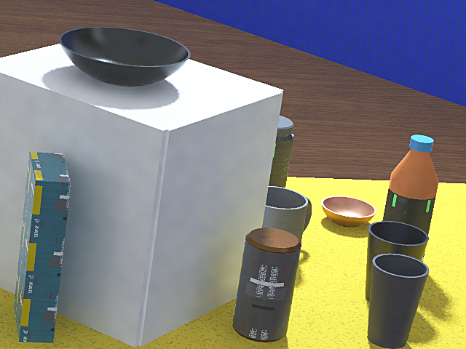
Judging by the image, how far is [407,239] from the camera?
2.053 meters

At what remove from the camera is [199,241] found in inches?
73.72

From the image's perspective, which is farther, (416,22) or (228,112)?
(416,22)

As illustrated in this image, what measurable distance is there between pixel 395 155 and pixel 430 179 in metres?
3.057

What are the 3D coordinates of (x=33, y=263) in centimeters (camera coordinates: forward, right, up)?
(176.9, -22.0, -9.8)

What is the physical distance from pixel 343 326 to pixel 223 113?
32.1 cm

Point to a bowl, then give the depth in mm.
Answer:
(123, 53), 1947 mm

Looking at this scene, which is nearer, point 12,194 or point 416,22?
point 12,194

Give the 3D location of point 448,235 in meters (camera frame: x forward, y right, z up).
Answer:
(2.292, 0.308, -0.087)

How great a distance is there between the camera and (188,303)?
74.64 inches

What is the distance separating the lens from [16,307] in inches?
72.88

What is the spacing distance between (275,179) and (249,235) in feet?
1.564

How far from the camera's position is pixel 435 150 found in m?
5.242

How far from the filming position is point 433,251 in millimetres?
2228

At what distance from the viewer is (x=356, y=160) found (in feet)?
16.554

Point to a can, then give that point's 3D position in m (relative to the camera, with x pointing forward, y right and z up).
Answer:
(266, 284), at (1.856, 0.039, -0.128)

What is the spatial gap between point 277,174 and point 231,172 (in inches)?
18.01

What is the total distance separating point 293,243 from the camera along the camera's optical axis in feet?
6.107

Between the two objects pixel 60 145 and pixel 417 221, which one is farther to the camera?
pixel 417 221
